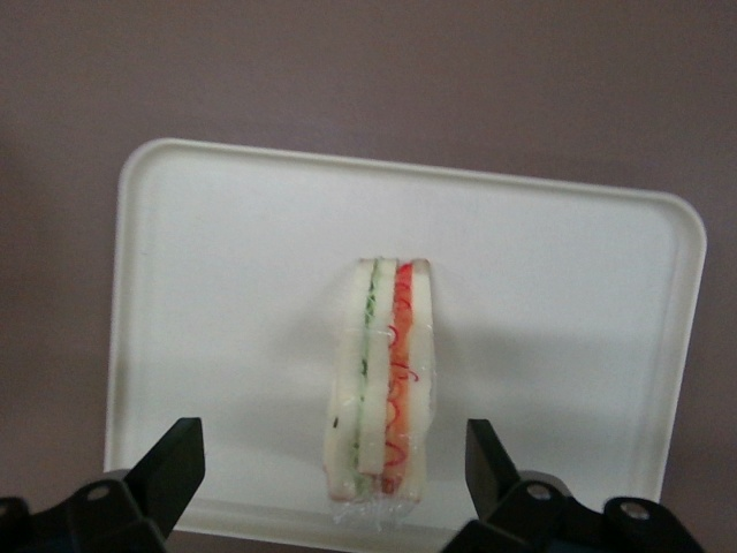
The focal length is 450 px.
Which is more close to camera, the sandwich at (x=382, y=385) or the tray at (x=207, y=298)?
The sandwich, I think.
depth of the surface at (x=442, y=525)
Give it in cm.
The depth is 31.3 cm.
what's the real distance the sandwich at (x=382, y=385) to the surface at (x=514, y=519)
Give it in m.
About 0.139 m, straight-line.
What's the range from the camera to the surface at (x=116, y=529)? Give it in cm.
The depth is 8.8 cm.
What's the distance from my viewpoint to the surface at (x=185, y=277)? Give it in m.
Looks like 0.302 m.
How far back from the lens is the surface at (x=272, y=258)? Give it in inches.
Approximately 11.8 in.
